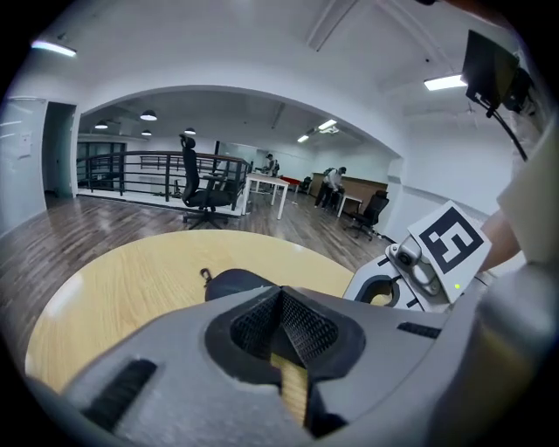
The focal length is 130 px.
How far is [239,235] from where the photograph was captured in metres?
0.339

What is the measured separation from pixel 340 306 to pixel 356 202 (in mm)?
4835

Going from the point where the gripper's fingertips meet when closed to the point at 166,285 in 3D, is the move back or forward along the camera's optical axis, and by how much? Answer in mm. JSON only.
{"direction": "forward", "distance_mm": 40}

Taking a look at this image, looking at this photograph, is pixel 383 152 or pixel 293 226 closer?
pixel 293 226

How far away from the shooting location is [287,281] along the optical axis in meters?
0.228

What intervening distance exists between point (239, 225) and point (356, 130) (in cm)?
293.7

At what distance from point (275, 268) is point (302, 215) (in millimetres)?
3208

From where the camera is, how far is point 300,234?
2.255 meters

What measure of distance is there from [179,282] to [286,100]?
268.5cm

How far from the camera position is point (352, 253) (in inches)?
76.91

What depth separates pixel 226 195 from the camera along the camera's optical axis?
171.7 centimetres

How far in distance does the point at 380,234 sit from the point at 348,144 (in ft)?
11.738

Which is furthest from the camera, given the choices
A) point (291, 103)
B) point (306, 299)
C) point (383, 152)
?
point (383, 152)

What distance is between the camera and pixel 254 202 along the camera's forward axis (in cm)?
356.9

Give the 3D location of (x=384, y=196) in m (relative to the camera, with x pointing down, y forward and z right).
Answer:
(-0.601, 2.653, 2.521)

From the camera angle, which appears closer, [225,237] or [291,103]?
[225,237]

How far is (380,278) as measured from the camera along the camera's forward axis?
0.133m

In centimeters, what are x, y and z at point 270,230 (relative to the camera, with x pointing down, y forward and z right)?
(14.8, 212.1, -15.2)

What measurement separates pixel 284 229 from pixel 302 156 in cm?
473.1

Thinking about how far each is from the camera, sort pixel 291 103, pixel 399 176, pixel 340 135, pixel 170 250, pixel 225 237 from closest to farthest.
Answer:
pixel 170 250 → pixel 225 237 → pixel 291 103 → pixel 399 176 → pixel 340 135

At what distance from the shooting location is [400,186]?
8.609ft

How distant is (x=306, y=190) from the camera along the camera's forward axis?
6.291 meters

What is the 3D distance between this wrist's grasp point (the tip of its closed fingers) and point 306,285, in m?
0.139

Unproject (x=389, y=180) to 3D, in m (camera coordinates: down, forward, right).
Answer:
(-1.160, 2.966, 3.044)

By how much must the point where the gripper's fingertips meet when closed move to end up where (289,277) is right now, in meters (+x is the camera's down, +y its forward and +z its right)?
(0.053, 0.130, 0.011)

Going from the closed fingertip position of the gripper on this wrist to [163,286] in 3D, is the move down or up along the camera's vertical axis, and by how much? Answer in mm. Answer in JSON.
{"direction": "down", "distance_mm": 43}

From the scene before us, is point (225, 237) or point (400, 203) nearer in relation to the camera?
point (225, 237)
